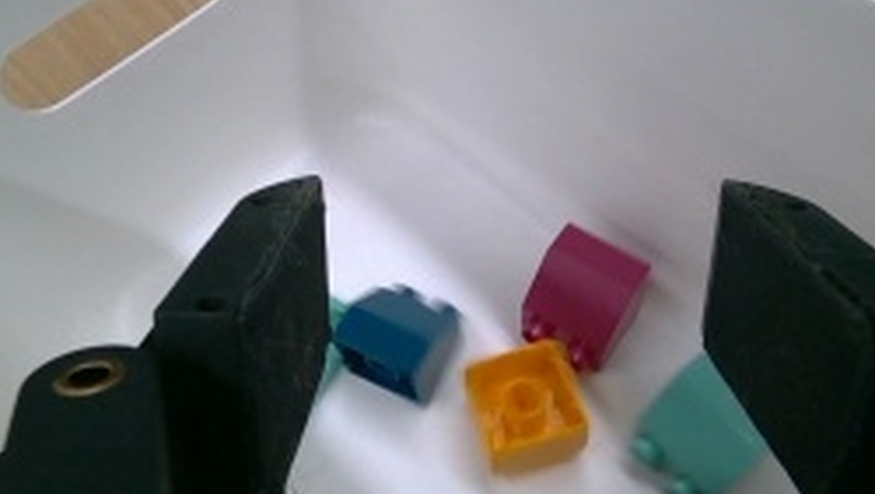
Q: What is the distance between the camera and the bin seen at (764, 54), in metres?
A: Maybe 0.174 metres.
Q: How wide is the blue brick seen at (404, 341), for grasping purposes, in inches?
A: Roughly 1.5 inches.
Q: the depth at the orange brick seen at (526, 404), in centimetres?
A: 24.2 centimetres, roughly.
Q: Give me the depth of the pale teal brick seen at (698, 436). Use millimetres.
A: I'd say 232 millimetres.
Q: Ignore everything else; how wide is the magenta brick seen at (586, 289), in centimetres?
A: I'd put it at 3.4 centimetres.
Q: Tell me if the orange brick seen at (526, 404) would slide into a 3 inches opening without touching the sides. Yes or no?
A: yes
